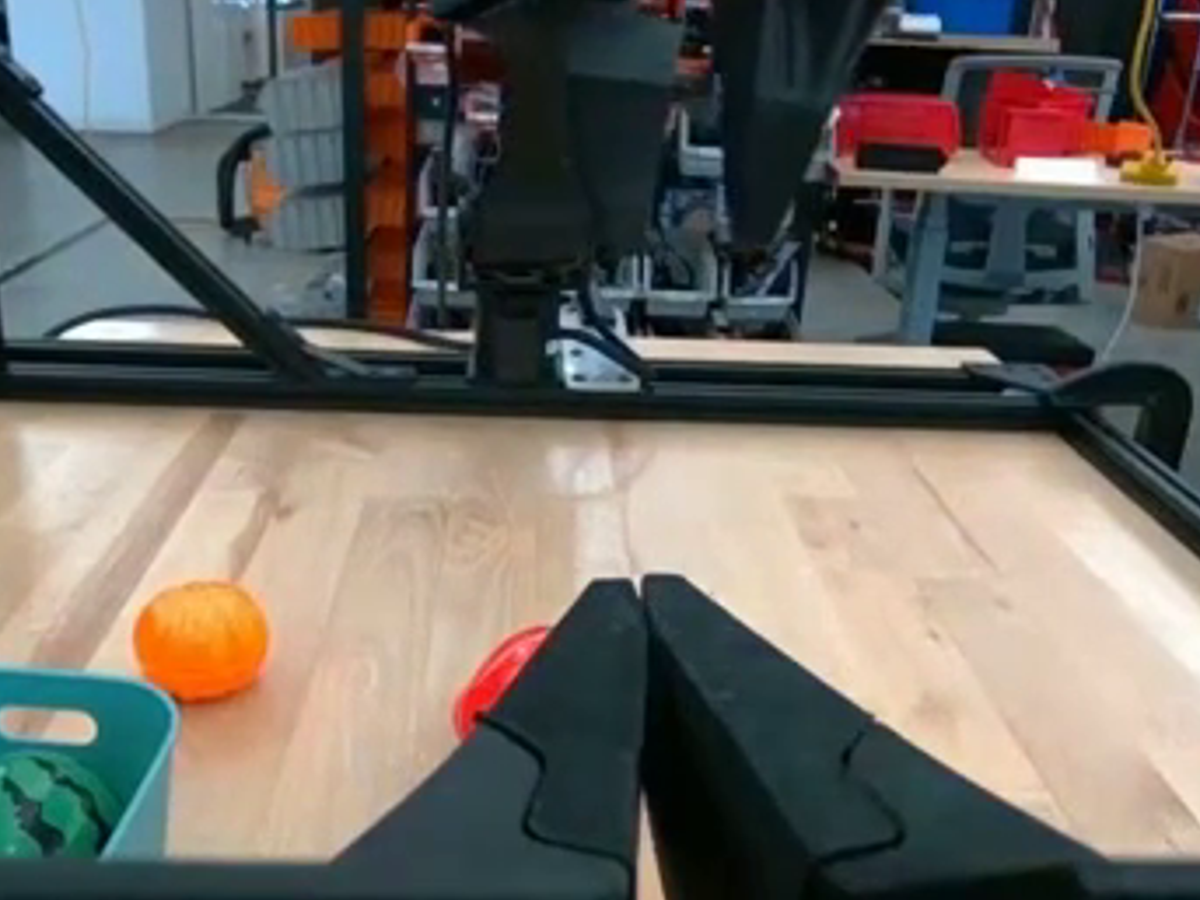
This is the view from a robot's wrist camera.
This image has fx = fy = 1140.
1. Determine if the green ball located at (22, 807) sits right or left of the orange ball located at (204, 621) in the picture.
Left.
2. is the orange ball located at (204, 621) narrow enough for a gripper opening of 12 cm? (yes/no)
Yes.
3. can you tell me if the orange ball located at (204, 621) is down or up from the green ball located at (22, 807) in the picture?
Up.
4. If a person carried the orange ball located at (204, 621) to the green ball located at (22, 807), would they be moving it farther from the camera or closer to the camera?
Closer.
